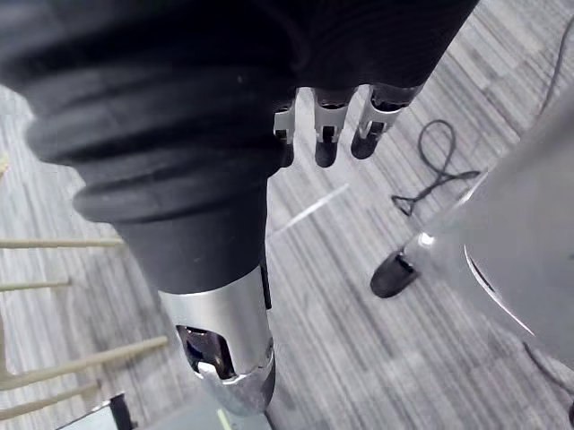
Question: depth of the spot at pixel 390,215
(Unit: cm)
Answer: Estimated at 62.5 cm.

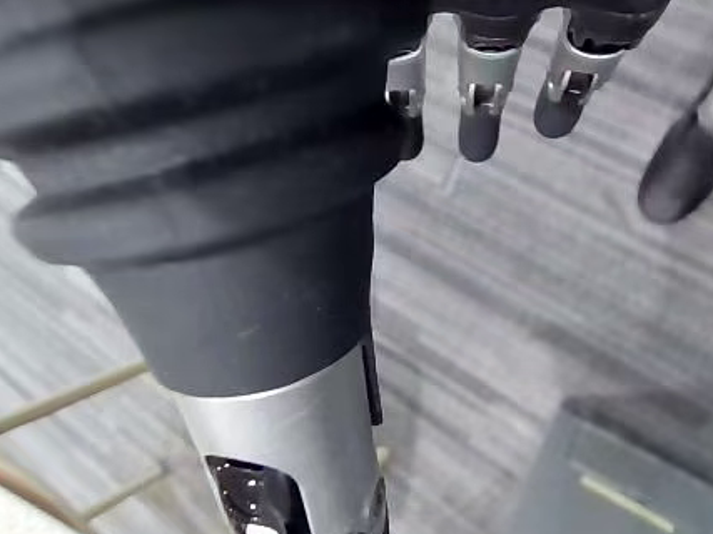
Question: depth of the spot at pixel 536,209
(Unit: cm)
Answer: Estimated at 60.3 cm.

